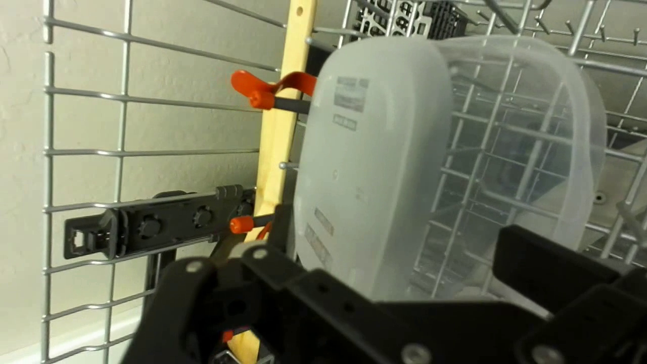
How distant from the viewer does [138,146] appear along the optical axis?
0.414 metres

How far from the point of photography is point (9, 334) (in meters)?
0.392

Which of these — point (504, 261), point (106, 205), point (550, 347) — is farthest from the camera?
point (106, 205)

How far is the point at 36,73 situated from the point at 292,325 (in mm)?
359

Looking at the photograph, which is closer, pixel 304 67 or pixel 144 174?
pixel 304 67

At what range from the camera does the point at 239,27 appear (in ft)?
1.435

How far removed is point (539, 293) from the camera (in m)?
0.127

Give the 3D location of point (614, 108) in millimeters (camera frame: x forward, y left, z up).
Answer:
(454, -353, 91)

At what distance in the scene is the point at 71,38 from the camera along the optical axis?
13.12 inches

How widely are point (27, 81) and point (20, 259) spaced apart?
0.583ft

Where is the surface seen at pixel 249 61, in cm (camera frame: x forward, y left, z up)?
(46.6, 9.5, 15.2)

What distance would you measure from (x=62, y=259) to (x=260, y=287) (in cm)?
40.0

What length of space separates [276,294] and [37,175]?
0.366 meters

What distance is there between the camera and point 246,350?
0.397 meters

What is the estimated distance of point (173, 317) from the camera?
88mm

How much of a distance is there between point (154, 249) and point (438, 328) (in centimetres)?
29.1

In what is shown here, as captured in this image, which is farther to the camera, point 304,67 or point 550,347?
point 304,67

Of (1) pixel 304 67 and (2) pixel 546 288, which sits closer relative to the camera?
(2) pixel 546 288

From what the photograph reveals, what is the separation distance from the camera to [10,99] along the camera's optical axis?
0.317 m

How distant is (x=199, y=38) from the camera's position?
1.351 feet

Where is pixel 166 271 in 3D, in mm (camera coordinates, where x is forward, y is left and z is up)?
(107, 46, -26)

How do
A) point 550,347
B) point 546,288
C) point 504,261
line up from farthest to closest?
point 504,261, point 546,288, point 550,347

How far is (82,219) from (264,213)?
0.492 feet
